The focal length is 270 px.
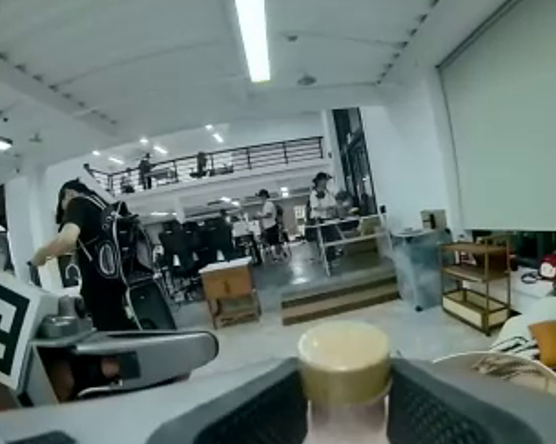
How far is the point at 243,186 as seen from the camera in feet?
17.02

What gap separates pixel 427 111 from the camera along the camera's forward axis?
8.135 feet

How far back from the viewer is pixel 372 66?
9.625 ft

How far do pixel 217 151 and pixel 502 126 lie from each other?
14.921ft

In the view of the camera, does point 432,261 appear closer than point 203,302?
Yes

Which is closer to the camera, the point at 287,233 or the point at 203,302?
the point at 203,302

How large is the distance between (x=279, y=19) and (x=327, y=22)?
0.43 metres

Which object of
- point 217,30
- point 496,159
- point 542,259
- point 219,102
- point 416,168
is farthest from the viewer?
point 219,102

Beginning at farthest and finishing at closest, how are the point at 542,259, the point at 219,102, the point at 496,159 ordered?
the point at 219,102
the point at 496,159
the point at 542,259

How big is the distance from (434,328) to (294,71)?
3042 millimetres

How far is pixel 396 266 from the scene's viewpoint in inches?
110.75

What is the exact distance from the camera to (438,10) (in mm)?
1759

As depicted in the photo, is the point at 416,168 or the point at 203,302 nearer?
the point at 416,168

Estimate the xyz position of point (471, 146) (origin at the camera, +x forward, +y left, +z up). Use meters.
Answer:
(2.079, -1.756, 0.728)

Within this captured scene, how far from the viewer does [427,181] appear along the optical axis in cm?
272.6

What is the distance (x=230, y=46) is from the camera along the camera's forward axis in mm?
2341

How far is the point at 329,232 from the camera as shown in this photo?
386.1cm

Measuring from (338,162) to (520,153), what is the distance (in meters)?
3.23

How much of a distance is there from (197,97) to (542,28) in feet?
11.30

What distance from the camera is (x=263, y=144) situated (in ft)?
16.93

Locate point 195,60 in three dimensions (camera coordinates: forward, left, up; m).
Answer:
(2.491, 0.847, 1.524)

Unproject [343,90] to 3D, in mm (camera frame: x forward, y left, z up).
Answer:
(3429, -818, 1799)

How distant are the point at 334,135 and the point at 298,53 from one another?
86.85 inches
